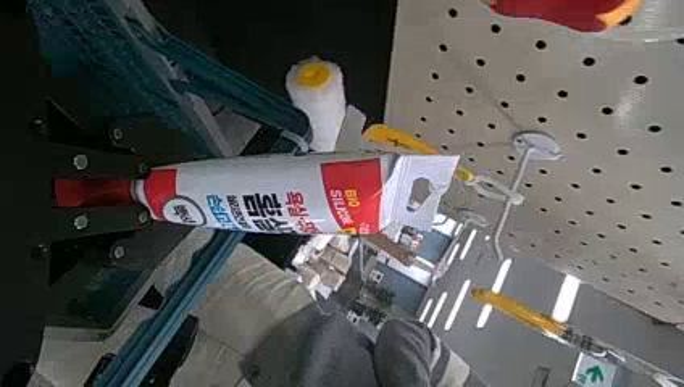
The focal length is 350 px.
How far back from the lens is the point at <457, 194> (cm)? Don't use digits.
forty-two centimetres

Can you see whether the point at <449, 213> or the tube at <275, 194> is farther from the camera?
the point at <449, 213>

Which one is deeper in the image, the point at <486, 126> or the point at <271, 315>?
the point at <271, 315>

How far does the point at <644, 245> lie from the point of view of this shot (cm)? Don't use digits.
thirty-two centimetres

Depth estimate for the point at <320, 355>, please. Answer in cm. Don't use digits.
sixty-four centimetres

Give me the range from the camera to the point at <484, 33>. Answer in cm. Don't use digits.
twenty-two centimetres

